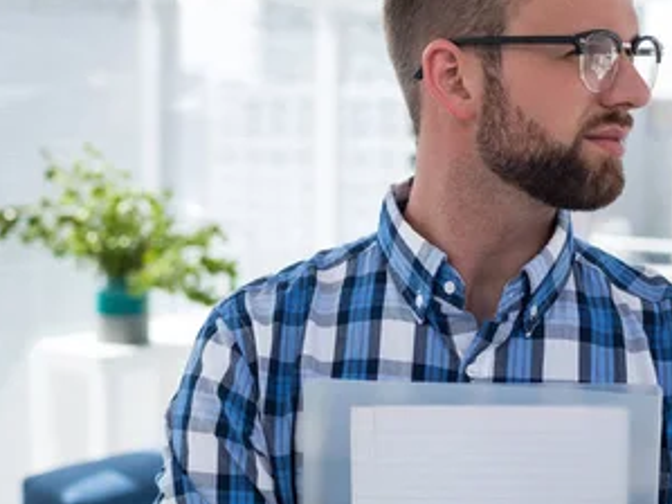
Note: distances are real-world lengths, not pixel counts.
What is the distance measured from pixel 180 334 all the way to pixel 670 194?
2629 millimetres

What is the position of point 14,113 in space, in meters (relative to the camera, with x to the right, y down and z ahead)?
(-1.32, -0.57, 4.92)

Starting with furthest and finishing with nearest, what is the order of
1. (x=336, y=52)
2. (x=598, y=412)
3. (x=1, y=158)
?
(x=336, y=52) → (x=1, y=158) → (x=598, y=412)

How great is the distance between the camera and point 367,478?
1.13 meters

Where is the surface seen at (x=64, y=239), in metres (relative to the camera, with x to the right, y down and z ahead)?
(-1.04, -0.05, 4.56)

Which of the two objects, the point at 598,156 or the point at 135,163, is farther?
the point at 135,163

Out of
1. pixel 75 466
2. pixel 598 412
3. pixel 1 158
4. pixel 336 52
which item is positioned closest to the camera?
pixel 598 412

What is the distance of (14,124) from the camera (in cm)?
492

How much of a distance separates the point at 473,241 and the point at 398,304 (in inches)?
4.3

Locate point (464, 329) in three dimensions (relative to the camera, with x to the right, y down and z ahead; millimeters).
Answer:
(131, 79, 1222)

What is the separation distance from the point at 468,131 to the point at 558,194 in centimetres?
13

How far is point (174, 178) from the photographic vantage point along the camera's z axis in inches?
228

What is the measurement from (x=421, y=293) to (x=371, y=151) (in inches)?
225

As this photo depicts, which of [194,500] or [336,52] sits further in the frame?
[336,52]

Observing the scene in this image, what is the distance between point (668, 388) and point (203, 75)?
4902 millimetres

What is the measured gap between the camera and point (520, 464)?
111 cm

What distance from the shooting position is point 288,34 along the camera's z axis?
6.33 meters

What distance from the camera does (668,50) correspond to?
19.6 feet

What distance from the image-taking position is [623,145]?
121 cm

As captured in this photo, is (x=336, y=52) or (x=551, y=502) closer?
(x=551, y=502)

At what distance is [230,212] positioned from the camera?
241 inches

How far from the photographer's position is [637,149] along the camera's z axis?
6129 millimetres

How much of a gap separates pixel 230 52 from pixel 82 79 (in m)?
0.96
